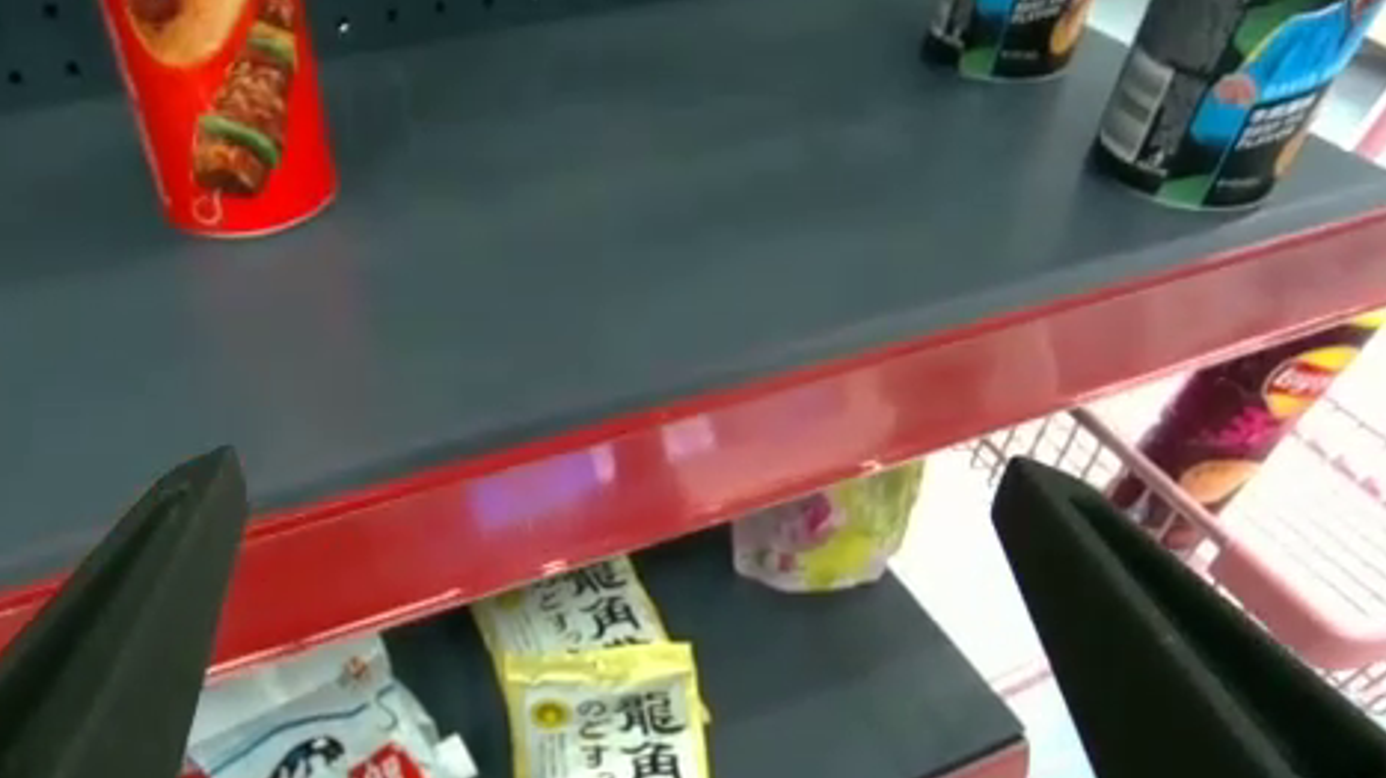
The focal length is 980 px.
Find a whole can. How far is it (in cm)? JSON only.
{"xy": [209, 34], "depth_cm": 29.8}
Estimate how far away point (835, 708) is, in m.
0.680
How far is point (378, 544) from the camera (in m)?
0.267
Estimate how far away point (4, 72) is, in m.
0.416
